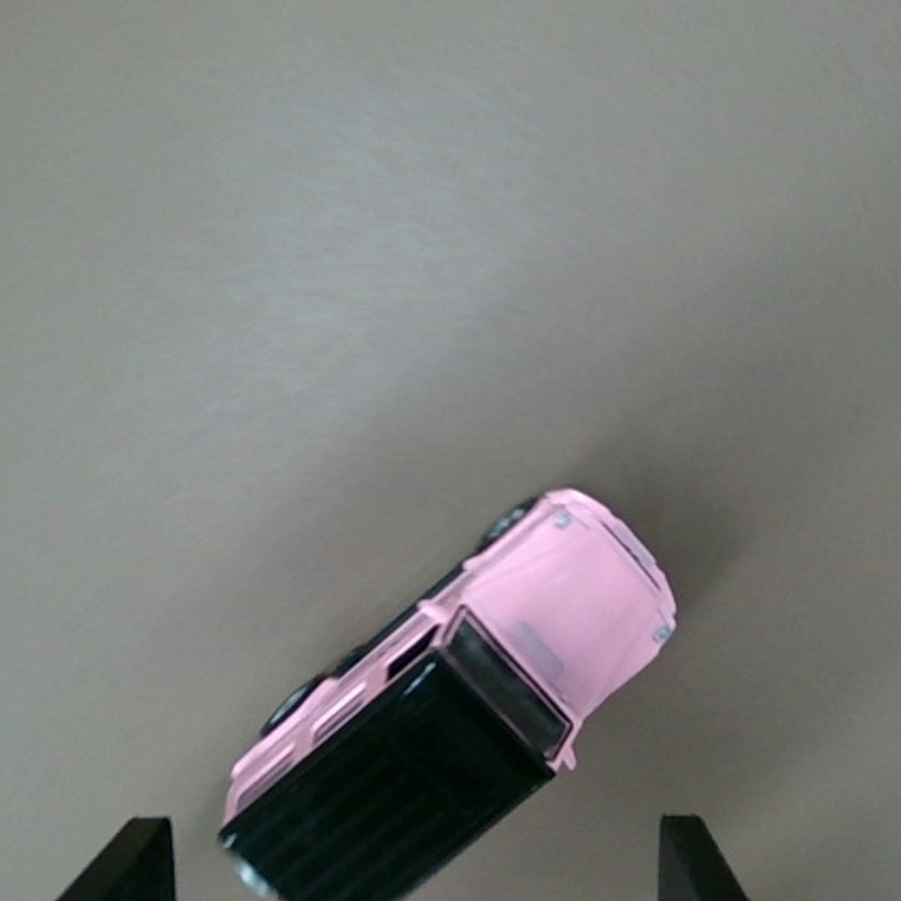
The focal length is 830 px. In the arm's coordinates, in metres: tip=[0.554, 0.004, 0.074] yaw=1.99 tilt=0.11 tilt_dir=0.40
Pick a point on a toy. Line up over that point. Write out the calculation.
Toy: pixel (417, 742)
Going straight down, the gripper lands at: (424, 770)
Error right in the image ≈ -0.001 m
Error up in the image ≈ 0.007 m
Image right, in the arm's axes = (cos(yaw), sin(yaw)) = (cos(1.99), sin(1.99)) = (-0.407, 0.913)
Image up, in the arm's axes = (-sin(yaw), cos(yaw)) = (-0.913, -0.407)
Move = error right × image right + error up × image up = -0.001 × (-0.407, 0.913) + 0.007 × (-0.913, -0.407) = (-0.006, -0.004) m
New position = tip + move = (0.554, 0.004) + (-0.006, -0.004) = (0.548, 0.000) m
Length of the move = √((-0.006)² + (-0.004)²) = 0.007 m
Lined up to begin with (within 0.02 m)? 0.007 < 0.02, so yes
